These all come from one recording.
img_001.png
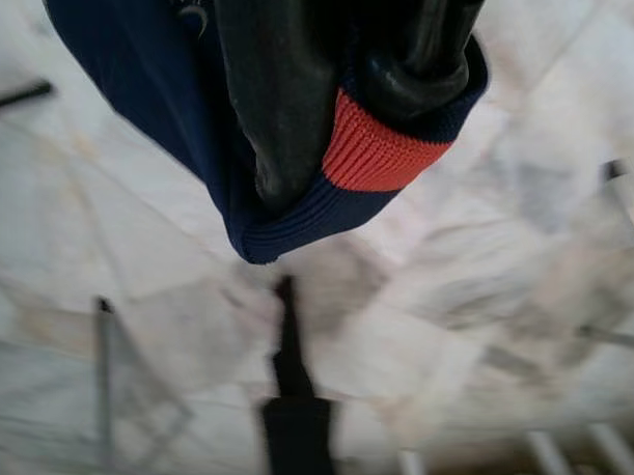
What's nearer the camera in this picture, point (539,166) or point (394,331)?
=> point (539,166)
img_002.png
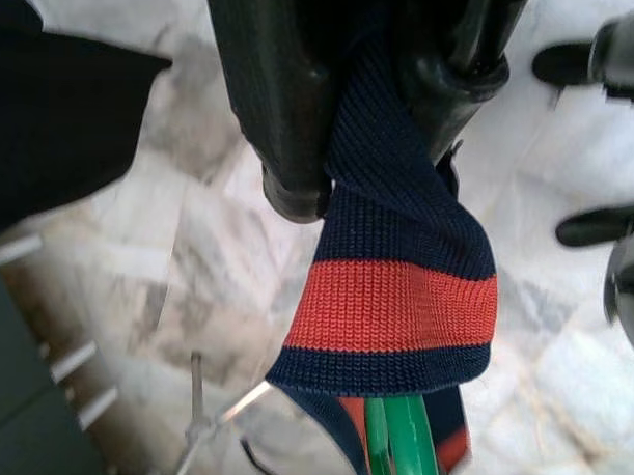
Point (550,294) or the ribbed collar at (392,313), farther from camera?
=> point (550,294)
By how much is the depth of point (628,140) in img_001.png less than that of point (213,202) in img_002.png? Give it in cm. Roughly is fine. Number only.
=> 21
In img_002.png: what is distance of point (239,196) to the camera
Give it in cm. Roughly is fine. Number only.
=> 100
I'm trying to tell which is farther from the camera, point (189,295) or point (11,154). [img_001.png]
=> point (189,295)
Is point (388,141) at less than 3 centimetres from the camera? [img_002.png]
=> No
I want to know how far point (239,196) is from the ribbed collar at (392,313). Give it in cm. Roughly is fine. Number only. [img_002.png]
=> 97
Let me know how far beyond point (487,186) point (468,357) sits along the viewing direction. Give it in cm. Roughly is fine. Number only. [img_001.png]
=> 24
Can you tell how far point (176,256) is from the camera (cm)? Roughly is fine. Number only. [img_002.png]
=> 112
